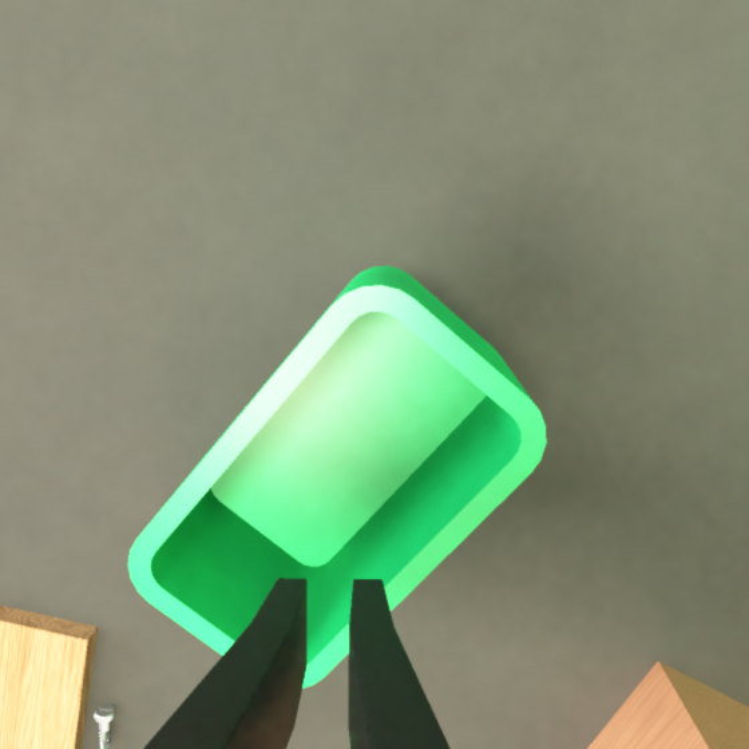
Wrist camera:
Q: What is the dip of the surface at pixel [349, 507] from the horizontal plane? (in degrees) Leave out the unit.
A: 0
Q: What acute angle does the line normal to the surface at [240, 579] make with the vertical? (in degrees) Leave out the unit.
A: 90
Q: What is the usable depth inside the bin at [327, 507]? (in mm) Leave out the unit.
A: 64
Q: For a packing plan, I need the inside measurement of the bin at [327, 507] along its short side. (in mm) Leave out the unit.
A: 64
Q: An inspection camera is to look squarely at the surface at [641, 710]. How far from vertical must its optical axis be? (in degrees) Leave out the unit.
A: 90
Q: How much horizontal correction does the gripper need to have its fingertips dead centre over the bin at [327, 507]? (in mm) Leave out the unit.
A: 7
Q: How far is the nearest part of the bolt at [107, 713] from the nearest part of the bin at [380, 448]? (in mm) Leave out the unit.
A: 120
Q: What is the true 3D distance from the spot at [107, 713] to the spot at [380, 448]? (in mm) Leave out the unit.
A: 194
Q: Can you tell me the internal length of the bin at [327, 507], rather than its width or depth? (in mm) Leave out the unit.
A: 119
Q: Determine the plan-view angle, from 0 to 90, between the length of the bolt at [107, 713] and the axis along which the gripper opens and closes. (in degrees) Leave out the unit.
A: 84
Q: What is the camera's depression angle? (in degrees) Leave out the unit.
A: 75
